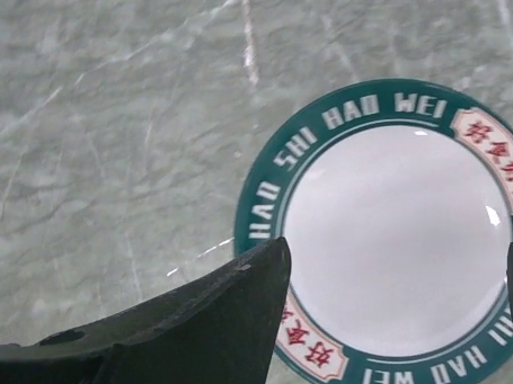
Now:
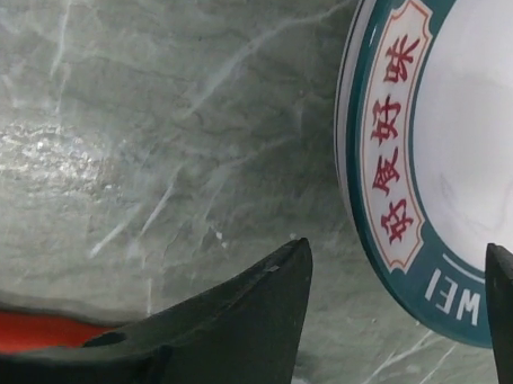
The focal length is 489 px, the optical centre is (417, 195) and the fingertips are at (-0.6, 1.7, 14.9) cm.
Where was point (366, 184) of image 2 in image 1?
[284, 345]
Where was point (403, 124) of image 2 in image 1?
[294, 308]
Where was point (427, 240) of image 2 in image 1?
[351, 355]
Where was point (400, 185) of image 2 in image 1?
[312, 335]
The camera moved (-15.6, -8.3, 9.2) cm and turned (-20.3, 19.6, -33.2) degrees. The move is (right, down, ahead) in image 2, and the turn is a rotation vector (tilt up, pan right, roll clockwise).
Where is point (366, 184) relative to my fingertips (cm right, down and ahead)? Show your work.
Match in image 1: (284, 345)
Lens distortion: small
Without the rotation = (284, 345) rotated by (20.3, -19.6, 33.2) degrees = (66, 19)
Parallax in x = 66 - 366 = -300 px
Pixels from centre = 66 - 417 = -351 px
Depth = (focal length × move right - pixels from centre × move ahead) / parallax = (489 × (-15.6) - (-351) × 9.2) / (-300) = (-7628.4 - (-3229.2)) / (-300) = -4399.2 / (-300) = 14.7 cm
Right of the camera = (x - centre x) × depth / focal length = (366 - 417) × 14.7 / 489 = -1.5 cm
Down from the camera = (y - centre y) × depth / focal length = (184 - 195) × 14.7 / 489 = -0.3 cm
From the fingertips = (right, down, depth) - fingertips = (-1.5, -0.3, 14.7) - (-0.6, 1.7, 14.9) = (-0.9, -2.0, -0.2) cm
Would the fingertips close on that exact spot? maybe
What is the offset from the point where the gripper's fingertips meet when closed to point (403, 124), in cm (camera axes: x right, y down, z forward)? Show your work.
Match in image 1: (294, 308)
Lens distortion: small
Without the rotation = (294, 308) rotated by (20.3, -19.6, 33.2) degrees = (98, -12)
Parallax in x = 98 - 403 = -305 px
Pixels from centre = 98 - 417 = -319 px
Depth = (focal length × move right - pixels from centre × move ahead) / parallax = (489 × (-15.6) - (-319) × 9.2) / (-305) = (-7628.4 - (-2934.8)) / (-305) = -4693.6 / (-305) = 15.4 cm
Right of the camera = (x - centre x) × depth / focal length = (403 - 417) × 15.4 / 489 = -0.4 cm
Down from the camera = (y - centre y) × depth / focal length = (124 - 195) × 15.4 / 489 = -2.2 cm
From the fingertips = (right, down, depth) - fingertips = (-0.4, -2.2, 15.4) - (-0.6, 1.7, 14.9) = (0.2, -3.9, 0.5) cm
Would the fingertips close on that exact spot? no
